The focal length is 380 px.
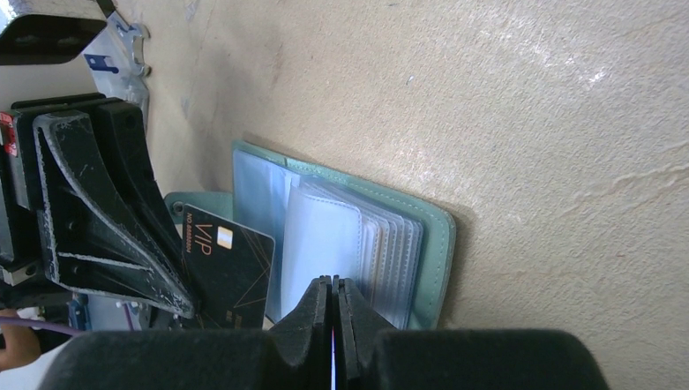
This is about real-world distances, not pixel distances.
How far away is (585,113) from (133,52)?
0.39 meters

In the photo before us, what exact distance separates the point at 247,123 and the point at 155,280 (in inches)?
4.17

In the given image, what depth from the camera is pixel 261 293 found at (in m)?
0.20

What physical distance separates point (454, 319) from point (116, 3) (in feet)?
1.57

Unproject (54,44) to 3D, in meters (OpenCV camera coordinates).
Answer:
(-0.134, -0.070, 0.174)

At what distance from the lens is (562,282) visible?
0.371ft

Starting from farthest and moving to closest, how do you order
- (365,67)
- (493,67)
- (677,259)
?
(365,67) > (493,67) > (677,259)

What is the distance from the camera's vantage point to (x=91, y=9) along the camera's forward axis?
0.561ft

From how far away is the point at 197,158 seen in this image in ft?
0.99

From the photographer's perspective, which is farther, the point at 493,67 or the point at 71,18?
the point at 71,18

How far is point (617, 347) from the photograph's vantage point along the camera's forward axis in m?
0.10

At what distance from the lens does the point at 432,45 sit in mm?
135

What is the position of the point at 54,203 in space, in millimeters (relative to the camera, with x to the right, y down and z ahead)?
(-149, 4, 192)

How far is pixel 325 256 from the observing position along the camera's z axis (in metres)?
0.16

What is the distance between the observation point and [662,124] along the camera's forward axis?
9.2cm

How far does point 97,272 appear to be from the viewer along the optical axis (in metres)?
0.22

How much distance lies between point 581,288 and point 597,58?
6.3 cm

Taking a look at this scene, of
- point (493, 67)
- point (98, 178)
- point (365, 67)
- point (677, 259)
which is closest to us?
point (677, 259)

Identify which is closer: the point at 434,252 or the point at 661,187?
the point at 661,187

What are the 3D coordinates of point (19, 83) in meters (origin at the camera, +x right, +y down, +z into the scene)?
(-0.155, -0.053, 0.179)

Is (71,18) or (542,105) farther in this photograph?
(71,18)

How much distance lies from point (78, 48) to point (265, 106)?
9.5 cm

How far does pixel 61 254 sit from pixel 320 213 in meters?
0.15
